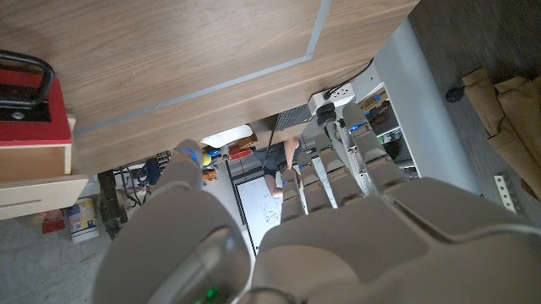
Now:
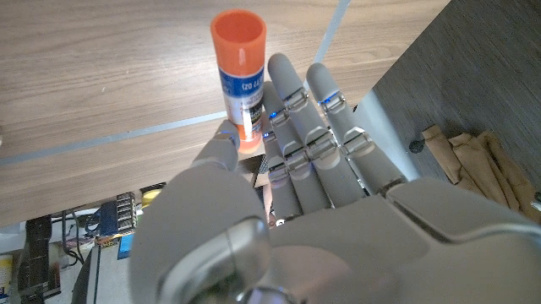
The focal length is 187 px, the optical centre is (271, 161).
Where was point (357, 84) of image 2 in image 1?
[372, 37]
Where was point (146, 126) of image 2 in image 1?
[170, 98]
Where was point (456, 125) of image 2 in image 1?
[511, 65]
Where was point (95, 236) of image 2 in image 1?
[146, 186]
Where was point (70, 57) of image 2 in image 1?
[108, 52]
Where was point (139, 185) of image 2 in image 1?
[173, 145]
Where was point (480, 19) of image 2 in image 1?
out of view
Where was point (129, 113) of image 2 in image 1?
[156, 89]
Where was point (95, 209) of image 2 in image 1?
[142, 165]
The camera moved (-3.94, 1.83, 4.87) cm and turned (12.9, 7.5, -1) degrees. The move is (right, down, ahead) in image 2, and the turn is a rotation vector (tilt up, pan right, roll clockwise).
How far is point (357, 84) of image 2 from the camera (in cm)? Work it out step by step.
Match in image 1: (372, 37)
Lens distortion: small, but non-square pixels can throw off triangulation
Depth by eye: about 45.2 cm
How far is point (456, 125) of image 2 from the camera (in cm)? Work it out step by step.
Match in image 1: (511, 65)
Lens distortion: small, but non-square pixels can throw off triangulation
Depth by eye: about 121.4 cm
